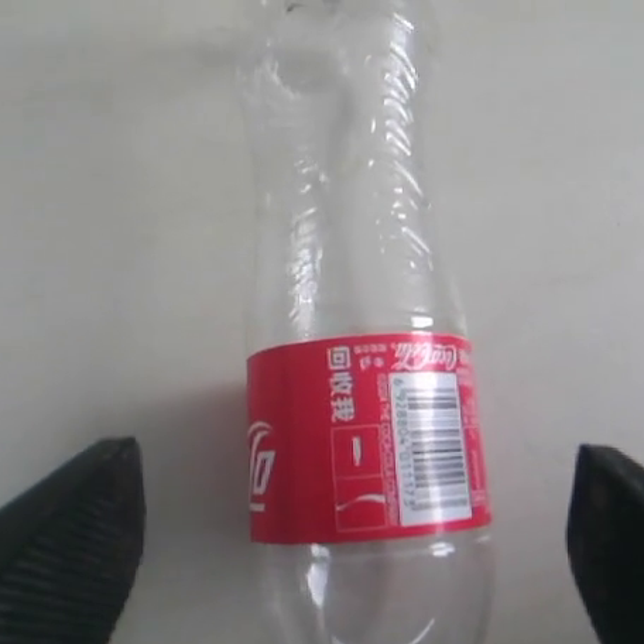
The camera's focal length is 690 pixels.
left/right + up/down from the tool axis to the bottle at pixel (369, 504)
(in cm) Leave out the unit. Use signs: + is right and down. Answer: +0.1, +2.4
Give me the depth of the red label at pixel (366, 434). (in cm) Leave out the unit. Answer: 16.0
